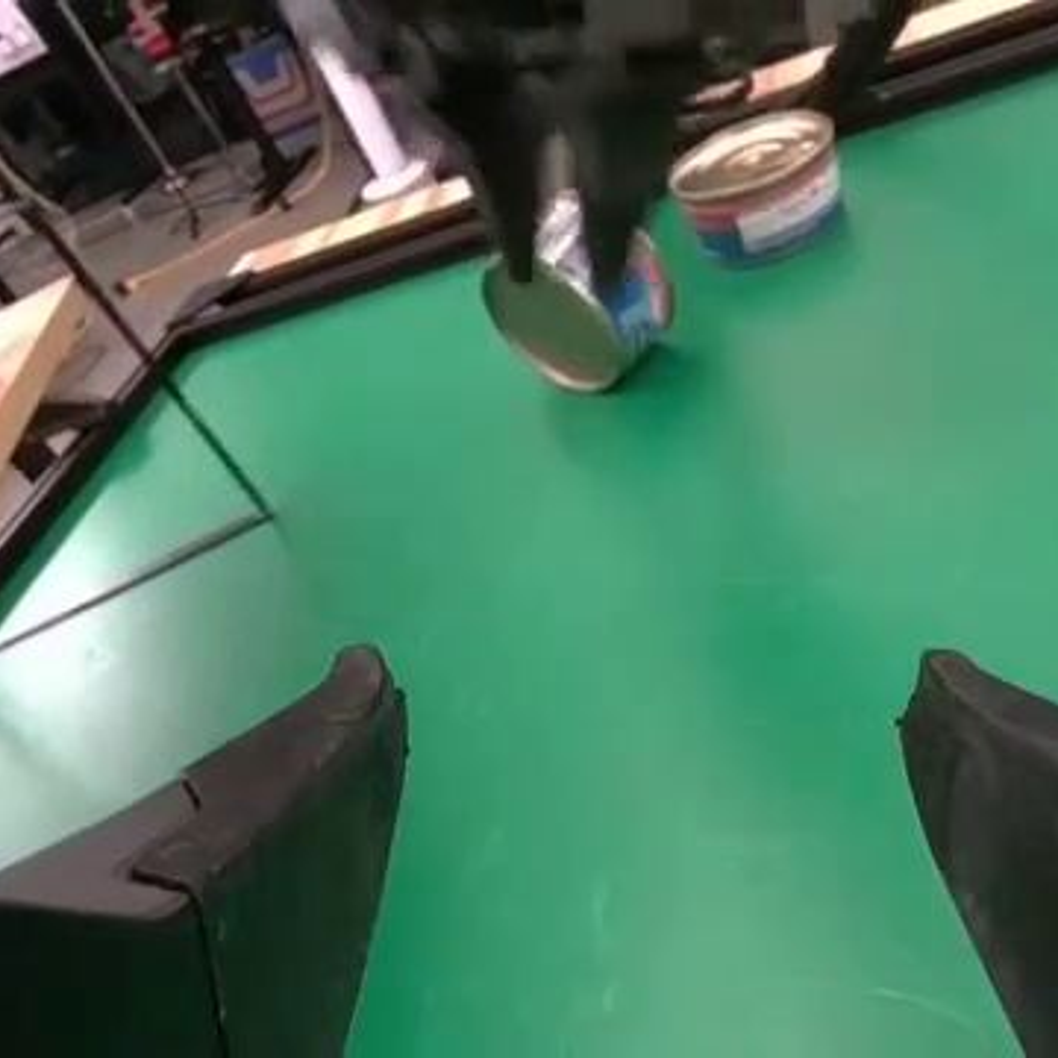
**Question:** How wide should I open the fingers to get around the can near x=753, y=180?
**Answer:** 7.8 centimetres.

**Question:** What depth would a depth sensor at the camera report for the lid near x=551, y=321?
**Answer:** 43.3 centimetres.

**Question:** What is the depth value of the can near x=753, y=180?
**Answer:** 47.1 centimetres.

